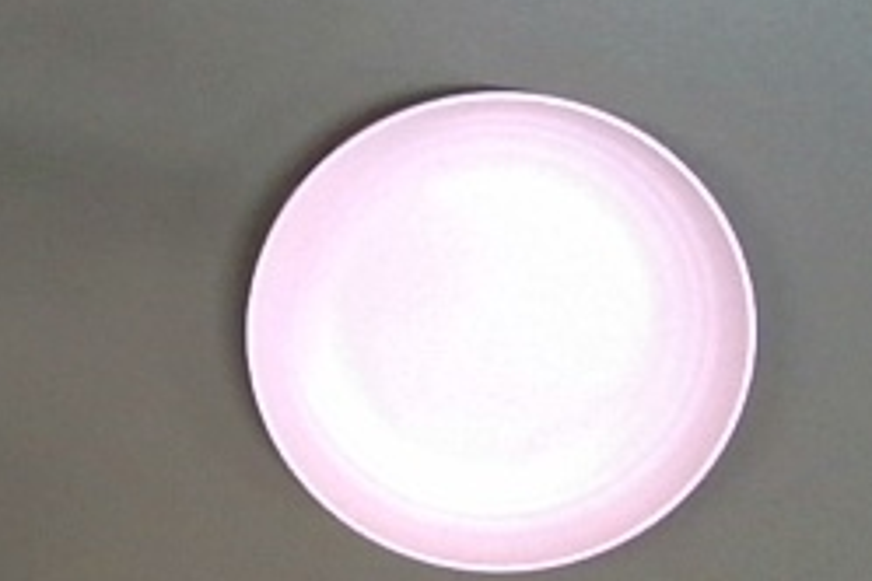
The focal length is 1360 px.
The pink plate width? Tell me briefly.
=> 0.196 metres wide.
